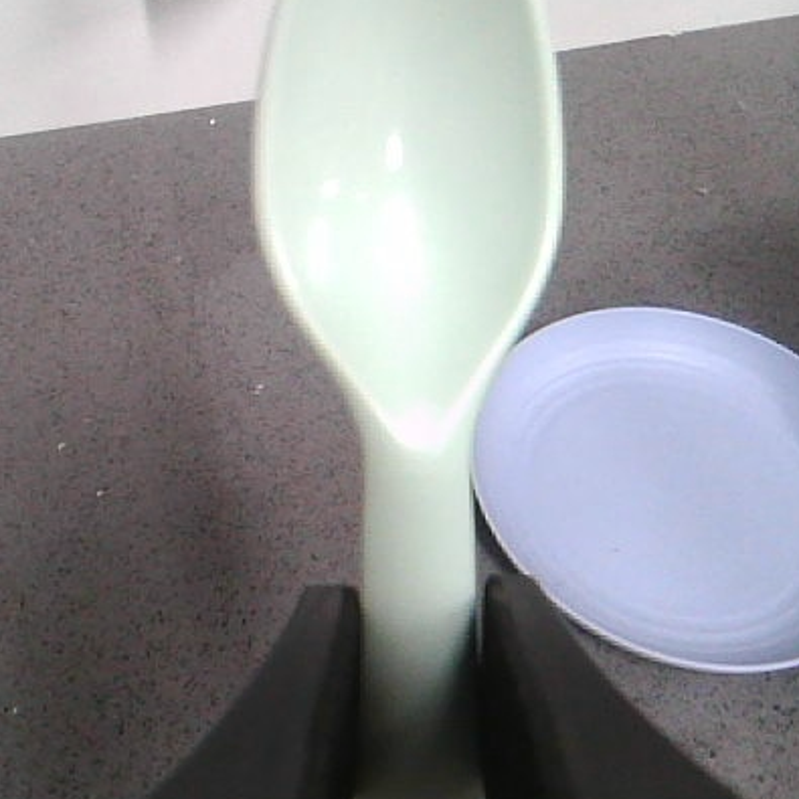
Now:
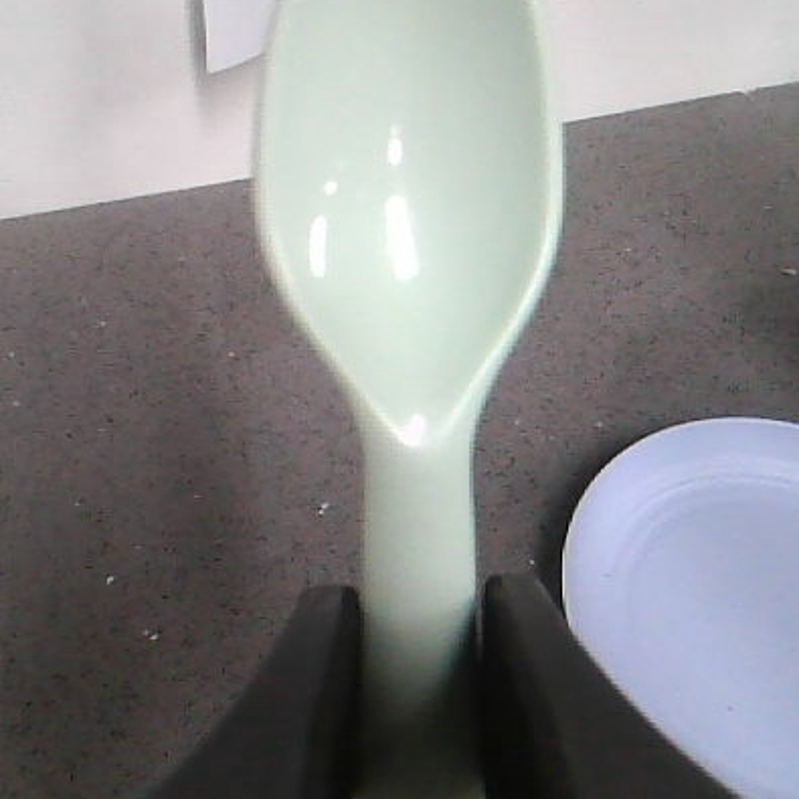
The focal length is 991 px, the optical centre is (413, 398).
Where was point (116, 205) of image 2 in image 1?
[74, 130]
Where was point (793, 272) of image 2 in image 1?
[706, 191]
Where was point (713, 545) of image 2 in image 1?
[611, 417]
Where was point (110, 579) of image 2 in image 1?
[62, 446]
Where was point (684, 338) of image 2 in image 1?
[600, 248]
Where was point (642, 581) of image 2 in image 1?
[545, 447]
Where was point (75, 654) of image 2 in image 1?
[28, 506]
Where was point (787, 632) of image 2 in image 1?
[674, 488]
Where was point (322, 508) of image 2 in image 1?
[258, 389]
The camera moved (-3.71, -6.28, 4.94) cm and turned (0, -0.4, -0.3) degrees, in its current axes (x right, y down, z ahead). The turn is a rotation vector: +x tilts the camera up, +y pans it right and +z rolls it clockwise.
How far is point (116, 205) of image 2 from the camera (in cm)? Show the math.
In image 1: (74, 130)
Lens distortion: small
Without the rotation = (74, 130) rotated by (0, 0.4, 0.3) degrees = (83, 129)
Shift in y = 129 - 205 = -76 px
Pixels from centre = 129 - 398 = -269 px
Depth = (focal length · move down - pixels from centre · move ahead) / shift = (991 · (-6.28) - (-269) · 4.94) / (-76) = (-6223.48 - (-1328.86)) / (-76) = -4894.62 / (-76) = 64.4 cm
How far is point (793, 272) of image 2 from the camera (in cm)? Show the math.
In image 1: (706, 191)
Lens distortion: small
Without the rotation = (706, 191) rotated by (0, 0.4, 0.3) degrees = (715, 192)
Shift in y = 192 - 272 = -80 px
Pixels from centre = 192 - 398 = -206 px
Depth = (focal length · move down - pixels from centre · move ahead) / shift = (991 · (-6.28) - (-206) · 4.94) / (-80) = (-6223.48 - (-1017.64)) / (-80) = -5205.84 / (-80) = 65.1 cm
